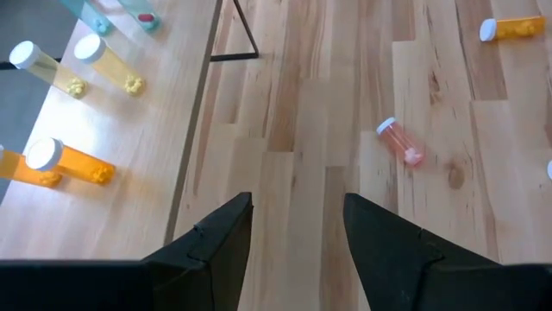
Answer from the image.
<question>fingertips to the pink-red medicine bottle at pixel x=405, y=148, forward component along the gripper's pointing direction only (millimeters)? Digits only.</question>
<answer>232</answer>
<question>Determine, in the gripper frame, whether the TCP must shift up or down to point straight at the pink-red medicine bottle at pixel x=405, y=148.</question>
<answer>down</answer>
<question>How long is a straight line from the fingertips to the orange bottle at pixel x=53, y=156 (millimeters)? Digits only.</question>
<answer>202</answer>
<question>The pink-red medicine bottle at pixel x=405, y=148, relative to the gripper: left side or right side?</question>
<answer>right</answer>
